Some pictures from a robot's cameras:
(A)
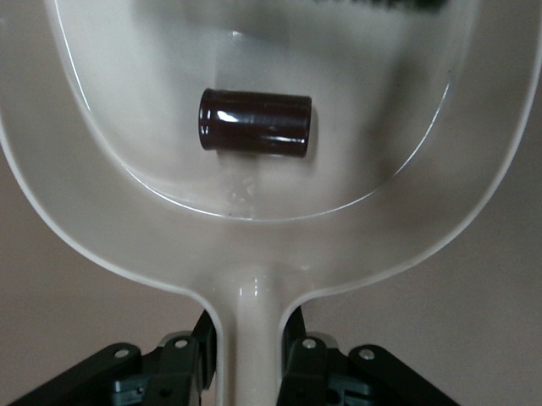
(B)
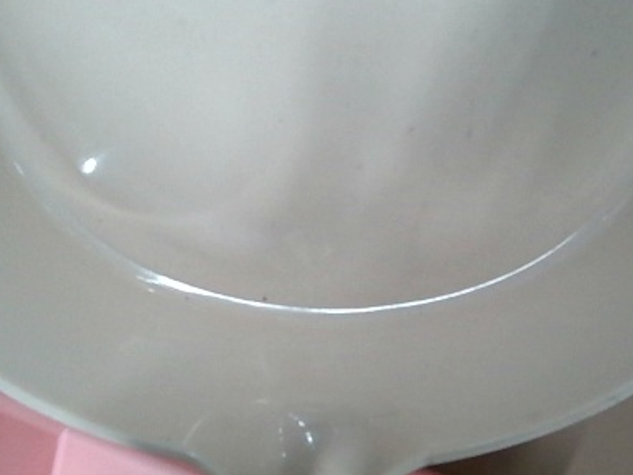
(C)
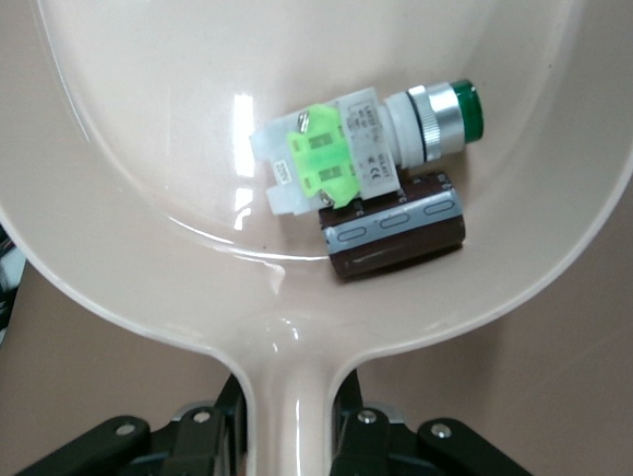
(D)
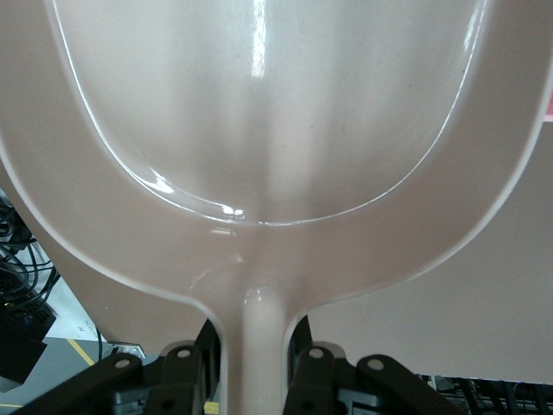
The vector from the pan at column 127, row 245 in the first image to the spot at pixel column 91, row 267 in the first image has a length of 9.3 centimeters.
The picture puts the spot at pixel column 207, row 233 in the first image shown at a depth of 18.3 centimeters.
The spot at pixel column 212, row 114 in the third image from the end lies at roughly 19.0 centimeters from the camera.
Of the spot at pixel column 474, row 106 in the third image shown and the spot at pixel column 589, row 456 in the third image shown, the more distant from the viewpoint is the spot at pixel column 589, row 456 in the third image shown.
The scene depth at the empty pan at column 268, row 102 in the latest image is 19.1 centimeters.
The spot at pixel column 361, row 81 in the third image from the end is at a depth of 18.9 centimeters.
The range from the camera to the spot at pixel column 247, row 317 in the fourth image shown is 14.2 centimeters.
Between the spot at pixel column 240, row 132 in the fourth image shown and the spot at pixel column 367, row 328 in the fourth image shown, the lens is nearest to the spot at pixel column 240, row 132 in the fourth image shown.
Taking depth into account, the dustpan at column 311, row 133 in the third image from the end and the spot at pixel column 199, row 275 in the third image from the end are 5.4 centimeters apart.
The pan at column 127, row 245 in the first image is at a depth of 15.5 centimeters.
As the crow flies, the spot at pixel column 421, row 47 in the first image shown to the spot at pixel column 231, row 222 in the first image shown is 13.9 centimeters.
